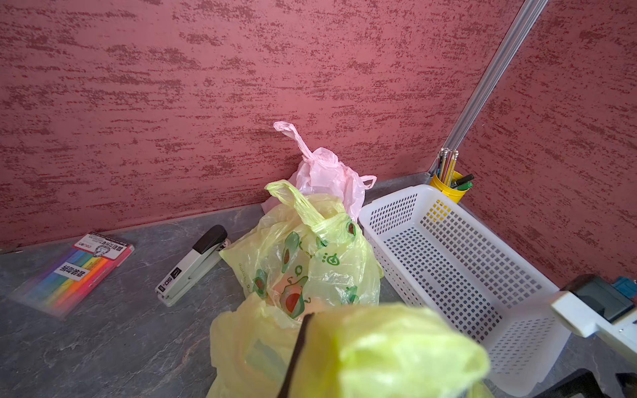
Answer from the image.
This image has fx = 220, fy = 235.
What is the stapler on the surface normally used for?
Fastening sheets of paper together

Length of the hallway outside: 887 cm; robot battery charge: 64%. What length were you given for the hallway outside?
887 cm

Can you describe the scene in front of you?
A dark grey marbled surface stands against reddish patterned walls that meet at a metal strip in the corner. Several thin plastic bags are in the middle, with a rainbow-coloured pack and a stapler to the left. To the right are a perforated basket, a small holder with pens and some partly visible items at the edge.

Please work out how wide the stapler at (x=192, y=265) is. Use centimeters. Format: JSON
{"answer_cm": 5.3}

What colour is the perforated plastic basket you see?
White

